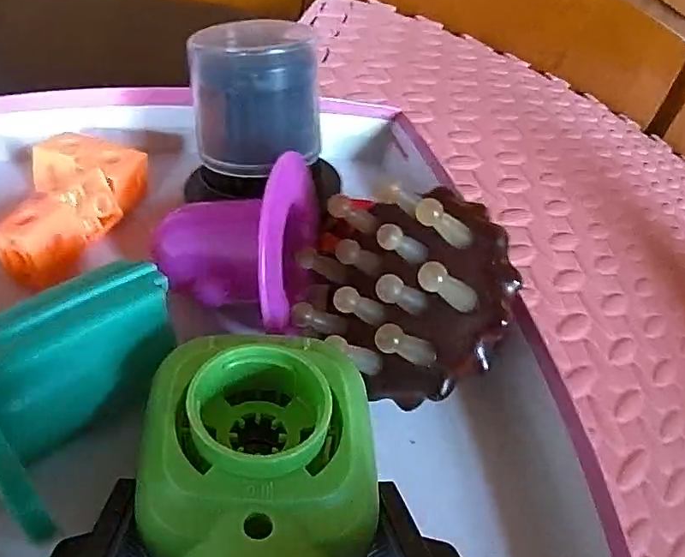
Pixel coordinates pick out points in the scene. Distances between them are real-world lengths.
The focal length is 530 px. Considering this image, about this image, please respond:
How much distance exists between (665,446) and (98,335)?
0.22 metres

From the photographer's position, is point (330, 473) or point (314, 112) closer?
point (330, 473)

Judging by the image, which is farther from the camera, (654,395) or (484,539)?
(654,395)

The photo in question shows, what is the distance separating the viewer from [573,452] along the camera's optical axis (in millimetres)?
138

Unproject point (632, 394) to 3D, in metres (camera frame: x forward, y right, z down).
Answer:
(0.205, 0.131, 0.046)

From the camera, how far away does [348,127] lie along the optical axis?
22.4cm

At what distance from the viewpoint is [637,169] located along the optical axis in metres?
0.39

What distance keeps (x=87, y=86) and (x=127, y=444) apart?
260 millimetres

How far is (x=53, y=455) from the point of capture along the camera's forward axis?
0.371ft

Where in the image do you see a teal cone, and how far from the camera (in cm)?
(53, 390), 10.0 cm

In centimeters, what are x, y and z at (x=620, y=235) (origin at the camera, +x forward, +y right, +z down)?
(29.6, 17.3, -3.2)

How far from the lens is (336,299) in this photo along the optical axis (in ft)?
0.44

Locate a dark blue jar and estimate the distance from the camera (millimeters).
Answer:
(254, 98), 153 millimeters

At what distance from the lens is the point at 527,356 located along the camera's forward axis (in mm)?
159

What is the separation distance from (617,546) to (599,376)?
0.10 meters

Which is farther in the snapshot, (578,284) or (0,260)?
(578,284)

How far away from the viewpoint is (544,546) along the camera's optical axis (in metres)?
0.14

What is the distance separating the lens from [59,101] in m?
0.17

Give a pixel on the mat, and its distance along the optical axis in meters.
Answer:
(644,304), 0.256 meters

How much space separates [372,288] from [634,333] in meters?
0.17
